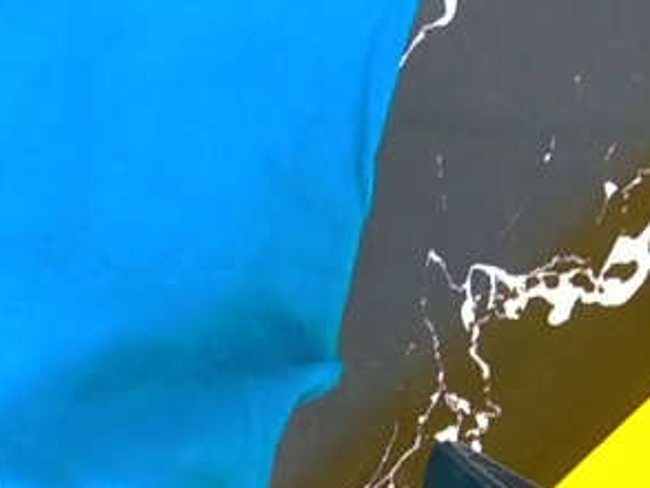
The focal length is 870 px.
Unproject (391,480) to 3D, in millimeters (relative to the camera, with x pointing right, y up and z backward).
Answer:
(17, -60, -221)

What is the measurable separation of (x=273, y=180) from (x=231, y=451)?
59 millimetres

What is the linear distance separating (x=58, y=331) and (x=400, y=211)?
83 mm

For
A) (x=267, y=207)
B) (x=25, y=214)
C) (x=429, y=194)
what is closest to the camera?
(x=25, y=214)

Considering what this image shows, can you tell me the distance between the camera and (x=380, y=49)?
0.196m

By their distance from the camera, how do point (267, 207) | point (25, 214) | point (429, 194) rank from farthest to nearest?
point (429, 194)
point (267, 207)
point (25, 214)

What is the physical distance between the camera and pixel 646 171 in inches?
9.38

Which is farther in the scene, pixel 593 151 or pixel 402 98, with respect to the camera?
pixel 593 151

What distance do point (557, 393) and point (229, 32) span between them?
0.429 feet

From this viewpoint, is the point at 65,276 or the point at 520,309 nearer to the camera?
the point at 65,276

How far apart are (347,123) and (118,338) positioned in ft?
0.223

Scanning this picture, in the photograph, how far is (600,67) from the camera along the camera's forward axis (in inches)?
8.86

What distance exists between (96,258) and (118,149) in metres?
0.022

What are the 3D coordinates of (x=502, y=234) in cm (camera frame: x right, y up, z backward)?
(4.3, 0.2, -22.1)

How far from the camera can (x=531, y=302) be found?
229mm

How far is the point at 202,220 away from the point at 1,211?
0.042 meters

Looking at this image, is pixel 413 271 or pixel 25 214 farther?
pixel 413 271

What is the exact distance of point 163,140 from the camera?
6.99 inches

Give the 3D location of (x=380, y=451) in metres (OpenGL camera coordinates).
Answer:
(0.014, -0.052, -0.218)

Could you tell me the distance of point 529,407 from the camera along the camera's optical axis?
23.6 centimetres

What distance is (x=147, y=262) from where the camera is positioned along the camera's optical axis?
17.9 centimetres

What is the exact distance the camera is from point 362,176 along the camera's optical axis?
0.655 ft

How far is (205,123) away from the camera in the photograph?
0.181 m
